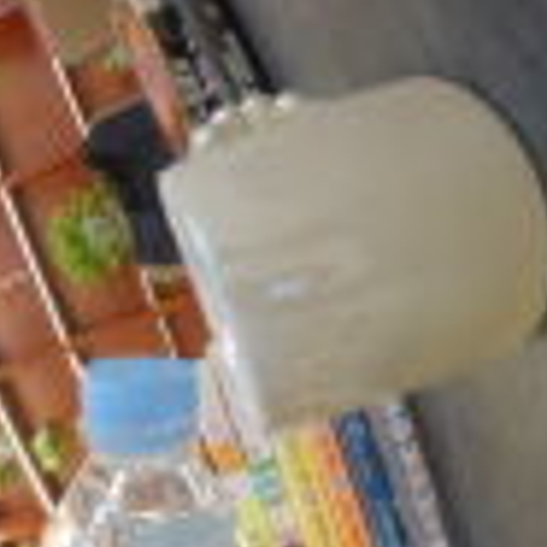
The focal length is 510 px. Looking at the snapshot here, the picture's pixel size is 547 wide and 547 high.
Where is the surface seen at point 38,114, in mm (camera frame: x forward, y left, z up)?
(2184, 1060, 795)

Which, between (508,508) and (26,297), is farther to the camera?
(26,297)

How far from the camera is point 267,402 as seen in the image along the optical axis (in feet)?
0.36

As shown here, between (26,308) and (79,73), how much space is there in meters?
1.18

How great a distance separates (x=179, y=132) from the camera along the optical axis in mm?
353

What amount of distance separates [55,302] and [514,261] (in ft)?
7.70

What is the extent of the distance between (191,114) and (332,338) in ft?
0.78

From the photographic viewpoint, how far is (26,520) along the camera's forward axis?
86.14 inches

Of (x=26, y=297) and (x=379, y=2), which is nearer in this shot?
(x=379, y=2)

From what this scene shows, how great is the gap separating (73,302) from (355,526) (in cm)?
226.9

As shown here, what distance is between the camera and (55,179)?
2217 mm

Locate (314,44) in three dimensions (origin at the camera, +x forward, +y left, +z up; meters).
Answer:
(0.207, -0.023, 0.099)

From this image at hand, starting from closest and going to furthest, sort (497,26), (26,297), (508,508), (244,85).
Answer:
(497,26) → (508,508) → (244,85) → (26,297)

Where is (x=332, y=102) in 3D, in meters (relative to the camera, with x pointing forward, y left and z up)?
(0.131, -0.017, 0.045)

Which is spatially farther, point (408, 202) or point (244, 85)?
point (244, 85)

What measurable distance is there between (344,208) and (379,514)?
20.0cm

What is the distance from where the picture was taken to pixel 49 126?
7.224 feet

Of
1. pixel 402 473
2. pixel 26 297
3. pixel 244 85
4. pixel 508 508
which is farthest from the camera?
pixel 26 297

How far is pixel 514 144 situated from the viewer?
11.8cm

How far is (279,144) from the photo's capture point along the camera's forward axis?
0.12 meters

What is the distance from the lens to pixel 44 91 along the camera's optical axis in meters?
2.18

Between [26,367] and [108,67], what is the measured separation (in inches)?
58.41

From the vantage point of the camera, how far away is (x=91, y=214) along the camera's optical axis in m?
2.09
